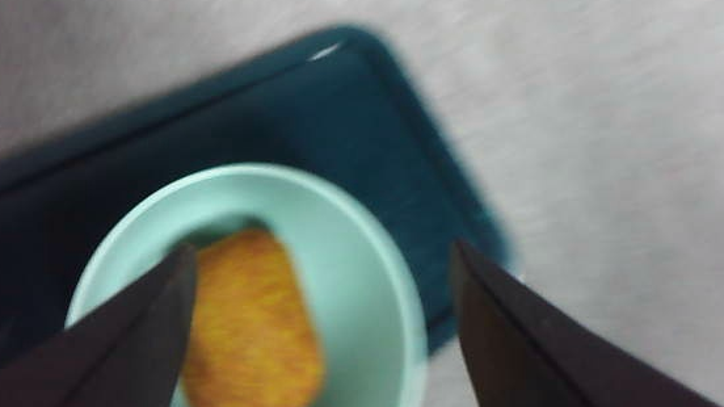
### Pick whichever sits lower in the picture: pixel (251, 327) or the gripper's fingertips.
pixel (251, 327)

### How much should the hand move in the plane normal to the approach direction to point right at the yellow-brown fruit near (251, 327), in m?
left: 0.028 metres / down: 0.078 metres

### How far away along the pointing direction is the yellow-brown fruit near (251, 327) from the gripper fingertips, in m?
roughly 0.073 metres

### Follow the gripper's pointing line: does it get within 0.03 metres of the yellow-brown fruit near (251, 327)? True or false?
false

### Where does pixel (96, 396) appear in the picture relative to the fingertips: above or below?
below

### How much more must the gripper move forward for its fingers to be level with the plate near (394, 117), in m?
roughly 0.189 metres

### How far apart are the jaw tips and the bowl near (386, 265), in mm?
roughly 115 millimetres

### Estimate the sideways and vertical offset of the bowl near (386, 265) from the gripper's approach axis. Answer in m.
right: 0.022 metres / down: 0.065 metres

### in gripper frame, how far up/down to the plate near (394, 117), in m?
down: 0.039 metres

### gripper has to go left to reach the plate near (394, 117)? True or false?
false

